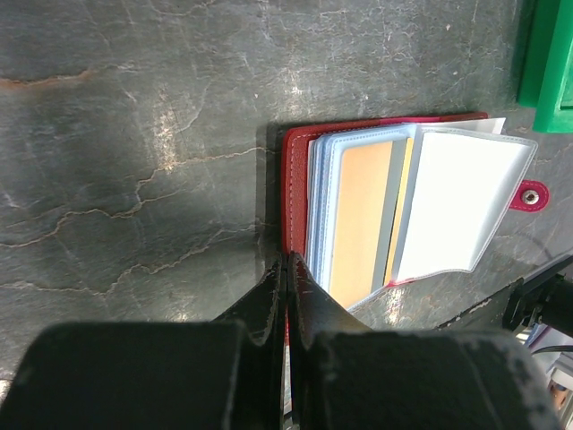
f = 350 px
The photo places point (424, 214) at a depth of 198 mm.
Along the camera's viewing axis, point (99, 168) is 106 mm out.
Between point (424, 214) and point (543, 59), the distance is 131 mm.
In this image, the depth of point (408, 267) is roughly 212 mm.
From where the picture was taken, point (225, 145) is about 128 mm away.
Taking point (61, 227) as the reference, point (543, 59) is farther away by 115 mm.
